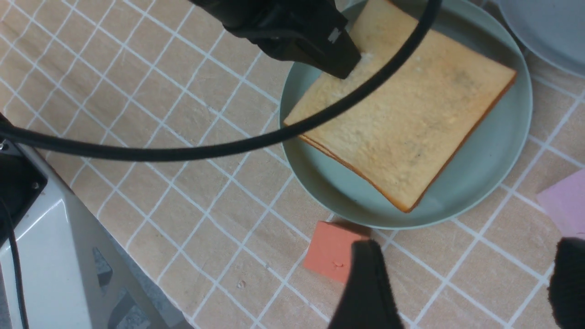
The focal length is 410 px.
Is the spot at pixel (421, 288) more in the foreground than the spot at pixel (263, 101)?
Yes
Compare the depth of the spot at pixel (351, 278) and the spot at pixel (270, 157). Which is farther?
The spot at pixel (270, 157)
Find the real distance, not the image one, between the spot at pixel (210, 270) and the plate at pixel (498, 169). Roughly is fine.
24 centimetres
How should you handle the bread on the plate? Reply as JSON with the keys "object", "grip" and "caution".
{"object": "bread", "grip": "hold it lightly by opposite edges", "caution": "avoid squeezing hard, since bread may squash or tear, and keep the black cable clear of it"}
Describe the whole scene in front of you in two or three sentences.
I'm looking down at a beige surface with a grid of pale lines, where a grey-green plate holds what look like slices of bread. Near the plate is a reddish-orange block, with something light purple at the right edge and part of a blue-grey dish at the top right. Black gripper parts and a thick black cable cross the view, and a silvery object with dark parts is at the lower left.
Can you tell how far the plate at pixel (498, 169) is from the camera? Roughly is fine.
29 centimetres
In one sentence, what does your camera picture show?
It shows bread on a grey-green plate and a reddish block on a beige tiled-looking surface, partly covered by black gripper parts and a cable.
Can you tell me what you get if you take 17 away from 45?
28
